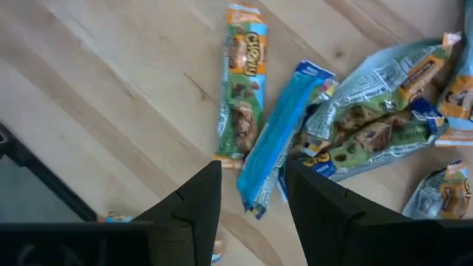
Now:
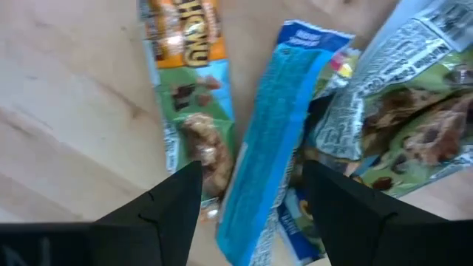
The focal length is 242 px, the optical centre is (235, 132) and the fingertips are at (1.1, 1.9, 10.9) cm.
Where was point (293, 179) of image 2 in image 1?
[290, 151]
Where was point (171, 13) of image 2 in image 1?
[243, 46]
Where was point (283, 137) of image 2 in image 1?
[289, 118]
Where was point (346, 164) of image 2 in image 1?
[321, 141]
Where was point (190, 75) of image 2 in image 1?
[245, 79]
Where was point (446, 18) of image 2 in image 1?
[387, 74]
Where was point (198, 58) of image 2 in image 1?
[251, 71]
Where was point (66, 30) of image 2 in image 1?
[176, 43]
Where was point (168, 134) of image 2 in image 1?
[223, 111]
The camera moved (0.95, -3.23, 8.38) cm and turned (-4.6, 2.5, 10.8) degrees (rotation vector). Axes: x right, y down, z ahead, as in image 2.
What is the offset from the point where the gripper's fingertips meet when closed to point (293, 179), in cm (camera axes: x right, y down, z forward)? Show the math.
In image 1: (290, 151)
Lens distortion: small
With the camera's turn undone = (290, 151) rotated by (4.6, -2.5, -10.8) degrees = (280, 122)
Shift in y = 122 - 179 = -57 px
Pixels from centre = 122 - 132 = -10 px
Depth = (focal length * move down - pixels from centre * move ahead) / shift = (242 * (-3.23) - (-10) * 8.38) / (-57) = (-781.66 - (-83.8)) / (-57) = -697.86 / (-57) = 12.2 cm
Right of the camera = (x - centre x) * depth / focal length = (293 - 235) * 12.2 / 242 = 2.9 cm
Down from the camera = (y - centre y) * depth / focal length = (179 - 132) * 12.2 / 242 = 2.4 cm
From the fingertips = (right, down, depth) - fingertips = (2.9, 2.4, 12.2) - (1.1, 1.9, 10.9) = (1.8, 0.5, 1.3) cm
Between the fingers? maybe
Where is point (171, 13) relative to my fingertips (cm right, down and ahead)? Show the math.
In image 1: (243, 46)
Lens distortion: small
With the camera's turn undone = (243, 46) rotated by (4.6, -2.5, -10.8) degrees = (214, 24)
Shift in x = 214 - 171 = 43 px
Pixels from centre = 214 - 235 = -21 px
Depth = (focal length * move right - pixels from centre * move ahead) / shift = (242 * 0.95 - (-21) * 8.38) / 43 = (229.9 - (-175.98)) / 43 = 405.88 / 43 = 9.4 cm
Right of the camera = (x - centre x) * depth / focal length = (171 - 235) * 9.4 / 242 = -2.5 cm
Down from the camera = (y - centre y) * depth / focal length = (13 - 132) * 9.4 / 242 = -4.6 cm
From the fingertips = (right, down, depth) - fingertips = (-2.5, -4.6, 9.4) - (1.1, 1.9, 10.9) = (-3.6, -6.5, -1.5) cm
Between the fingers? no
